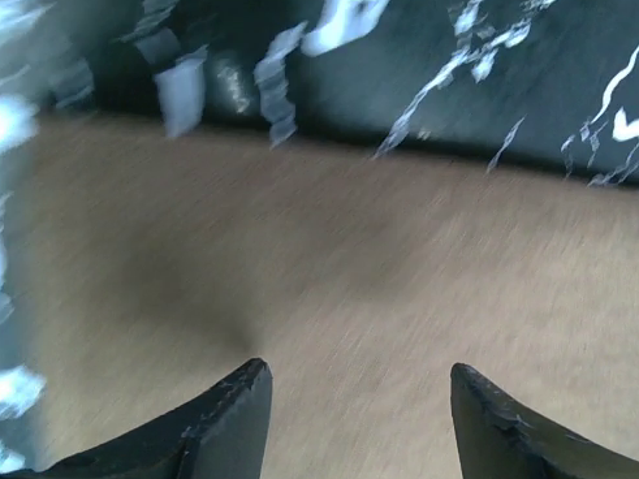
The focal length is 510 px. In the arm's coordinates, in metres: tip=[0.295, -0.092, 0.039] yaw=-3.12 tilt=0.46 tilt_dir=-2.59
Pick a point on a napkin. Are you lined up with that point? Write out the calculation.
Napkin: pixel (407, 264)
Where the gripper would land: (328, 313)
Gap right in the picture ≈ 0.028 m
Gap up in the picture ≈ 0.013 m
Picture right, in the arm's axes = (cos(yaw), sin(yaw)) = (cos(-3.12), sin(-3.12)) = (-1.000, -0.022)
Picture up, in the arm's axes = (-sin(yaw), cos(yaw)) = (0.022, -1.000)
Move = gap right · picture right + gap up · picture up = 0.028 · (-1.000, -0.022) + 0.013 · (0.022, -1.000) = (-0.028, -0.014) m
Target = tip + move = (0.295, -0.092) + (-0.028, -0.014) = (0.267, -0.106) m
Length of the move = √((-0.028)² + (-0.014)²) = 0.031 m
Lined up (within 0.02 m)? 0.031 ≥ 0.02, so no
